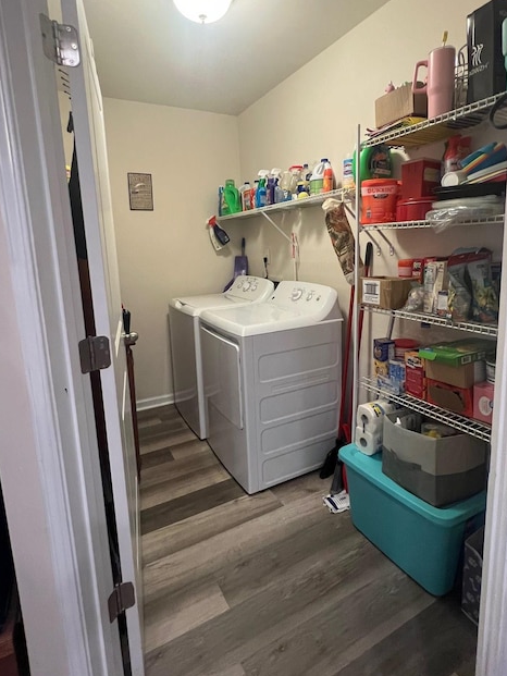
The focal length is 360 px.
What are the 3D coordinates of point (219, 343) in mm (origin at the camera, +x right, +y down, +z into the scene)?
(-192, 13, 2075)

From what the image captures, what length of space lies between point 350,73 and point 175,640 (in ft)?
8.64

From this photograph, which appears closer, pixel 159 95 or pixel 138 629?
pixel 138 629

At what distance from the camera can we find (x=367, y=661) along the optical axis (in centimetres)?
129

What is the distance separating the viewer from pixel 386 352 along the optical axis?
1.66 m

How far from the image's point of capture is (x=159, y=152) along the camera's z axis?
8.98 feet

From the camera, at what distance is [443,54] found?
114cm

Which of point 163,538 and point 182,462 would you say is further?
point 182,462

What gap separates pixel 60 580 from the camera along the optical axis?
3.17 ft

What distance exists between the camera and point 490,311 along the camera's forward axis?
1.19 metres

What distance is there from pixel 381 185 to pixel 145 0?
4.44ft

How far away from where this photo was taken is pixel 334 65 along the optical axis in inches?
74.8

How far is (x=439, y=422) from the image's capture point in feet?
4.99

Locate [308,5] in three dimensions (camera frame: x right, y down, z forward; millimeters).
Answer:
(262, -1588, 1562)

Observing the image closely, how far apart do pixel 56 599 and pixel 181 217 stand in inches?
101

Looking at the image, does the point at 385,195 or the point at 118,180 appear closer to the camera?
the point at 385,195

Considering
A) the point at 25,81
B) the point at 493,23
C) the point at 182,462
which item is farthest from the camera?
the point at 182,462

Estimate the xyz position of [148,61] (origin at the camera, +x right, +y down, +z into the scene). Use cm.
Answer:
(-63, -166, 201)

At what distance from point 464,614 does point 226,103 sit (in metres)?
3.24

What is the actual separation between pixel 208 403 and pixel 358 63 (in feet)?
7.04

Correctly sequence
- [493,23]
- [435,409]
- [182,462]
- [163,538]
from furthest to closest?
[182,462]
[163,538]
[435,409]
[493,23]

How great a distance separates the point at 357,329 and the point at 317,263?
0.76 metres

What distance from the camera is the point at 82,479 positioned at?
939 millimetres
